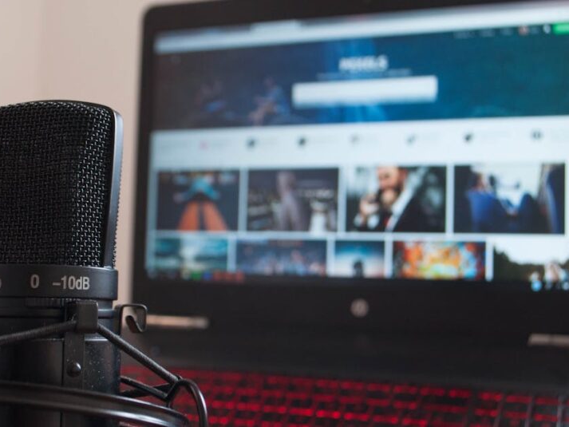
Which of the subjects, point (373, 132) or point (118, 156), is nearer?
point (118, 156)

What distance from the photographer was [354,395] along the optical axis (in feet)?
2.15

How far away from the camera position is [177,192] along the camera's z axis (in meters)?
0.91

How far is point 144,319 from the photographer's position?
1.13ft

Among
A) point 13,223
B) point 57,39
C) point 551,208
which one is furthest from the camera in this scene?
point 57,39

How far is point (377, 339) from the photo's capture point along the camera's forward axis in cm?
82

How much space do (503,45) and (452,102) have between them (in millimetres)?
77

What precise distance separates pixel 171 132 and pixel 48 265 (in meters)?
0.60

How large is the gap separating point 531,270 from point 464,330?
0.29 ft

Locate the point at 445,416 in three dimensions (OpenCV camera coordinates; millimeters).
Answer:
(124, 156, 610)

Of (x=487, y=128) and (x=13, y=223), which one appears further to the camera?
(x=487, y=128)

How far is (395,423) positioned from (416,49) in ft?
1.37

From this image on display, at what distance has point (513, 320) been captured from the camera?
770 mm

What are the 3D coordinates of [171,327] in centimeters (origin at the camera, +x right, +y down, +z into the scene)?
(-13, 13, 89)

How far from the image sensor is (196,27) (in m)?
0.92

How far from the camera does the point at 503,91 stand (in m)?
0.81

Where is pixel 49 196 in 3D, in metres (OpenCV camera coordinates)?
(-0.10, -0.01, 0.33)

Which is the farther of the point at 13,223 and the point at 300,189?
the point at 300,189

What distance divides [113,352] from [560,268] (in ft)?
1.79

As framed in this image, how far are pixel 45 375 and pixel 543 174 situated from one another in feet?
1.94

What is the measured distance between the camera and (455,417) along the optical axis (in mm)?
607

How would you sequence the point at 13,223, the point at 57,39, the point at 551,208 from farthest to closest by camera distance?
1. the point at 57,39
2. the point at 551,208
3. the point at 13,223

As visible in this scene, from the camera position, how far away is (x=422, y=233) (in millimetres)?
810
